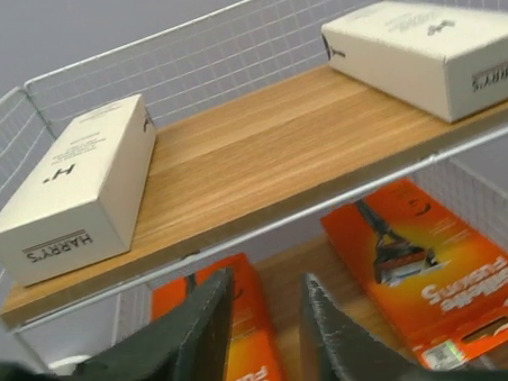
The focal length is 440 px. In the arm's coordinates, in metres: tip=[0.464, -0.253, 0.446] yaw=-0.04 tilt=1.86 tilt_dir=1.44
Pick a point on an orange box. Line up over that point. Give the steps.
Orange box: at (453, 292)
Spot straight below the gripper: (273, 303)
Gap right in the picture ~ 0.086 m
Gap up in the picture ~ 0.120 m
Picture right, in the arm's axes = (cos(yaw), sin(yaw)) = (cos(-0.04), sin(-0.04)) = (0.999, -0.040)
Picture up, in the arm's axes = (-sin(yaw), cos(yaw)) = (0.040, 0.999)
Move = gap right * picture right + gap up * picture up = 0.086 * (0.999, -0.040) + 0.120 * (0.040, 0.999) = (0.091, 0.116) m
Target = tip + move = (0.464, -0.253) + (0.091, 0.116) = (0.555, -0.137) m
Length of the move = sqrt(0.091**2 + 0.116**2) = 0.147 m
Lined up before the move (within 0.02 m)? 0.147 >= 0.02, so no
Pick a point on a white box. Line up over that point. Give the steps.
White box: at (451, 61)
Spot straight below the gripper: (273, 303)
Gap right in the picture ~ 0.096 m
Gap up in the picture ~ 0.095 m
Picture right, in the arm's axes = (cos(yaw), sin(yaw)) = (cos(-0.04), sin(-0.04)) = (0.999, -0.040)
Picture up, in the arm's axes = (-sin(yaw), cos(yaw)) = (0.040, 0.999)
Move = gap right * picture right + gap up * picture up = 0.096 * (0.999, -0.040) + 0.095 * (0.040, 0.999) = (0.100, 0.091) m
Target = tip + move = (0.464, -0.253) + (0.100, 0.091) = (0.564, -0.162) m
Length of the move = sqrt(0.100**2 + 0.091**2) = 0.135 m
Lined up before the move (within 0.02 m)? 0.135 >= 0.02, so no
